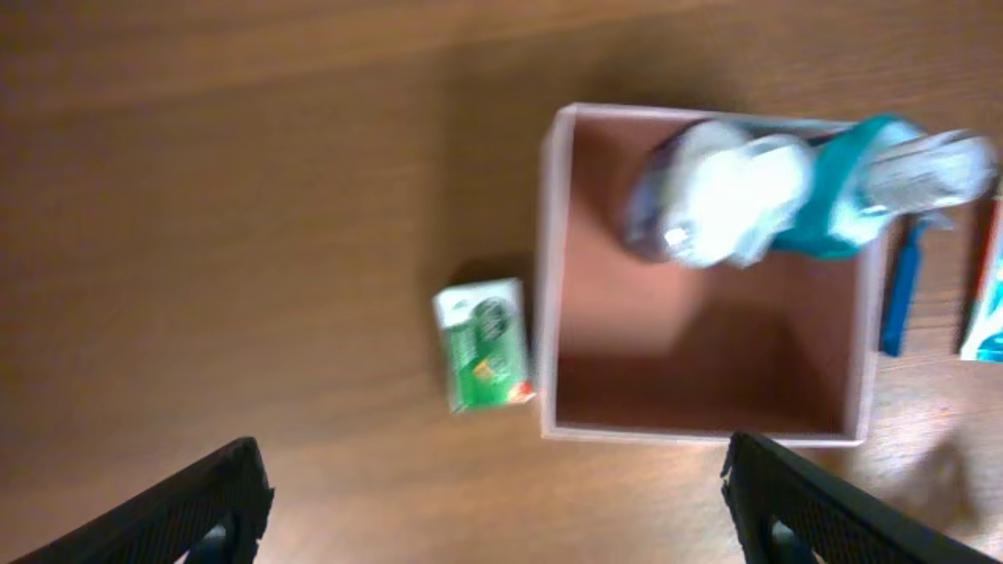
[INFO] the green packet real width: 57 millimeters
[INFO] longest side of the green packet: 87 millimeters
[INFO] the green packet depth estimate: 359 millimeters
